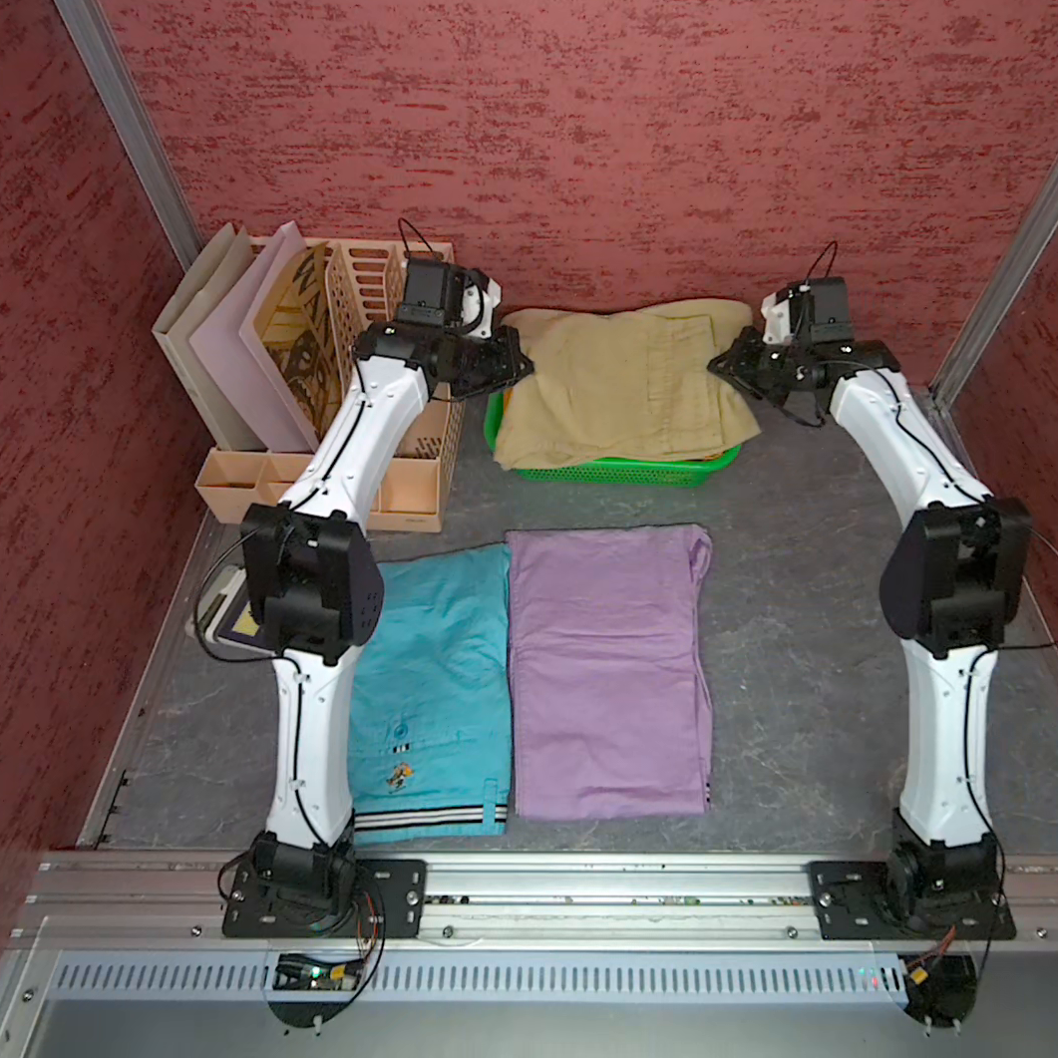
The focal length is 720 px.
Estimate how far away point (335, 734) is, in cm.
63.2
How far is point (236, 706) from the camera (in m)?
0.890
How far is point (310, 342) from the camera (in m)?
1.023
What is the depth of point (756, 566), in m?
1.021
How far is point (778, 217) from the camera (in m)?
1.014
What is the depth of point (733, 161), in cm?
94.9
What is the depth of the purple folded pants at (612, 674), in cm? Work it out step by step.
Edge pixels: (511, 674), (714, 674)
Actual span ≈ 25.4 cm
Span in the image = 714 − 511 = 203 px
Distance = focal length × actual span / span in the image = 720 × 25.4 / 203 = 90.1 cm
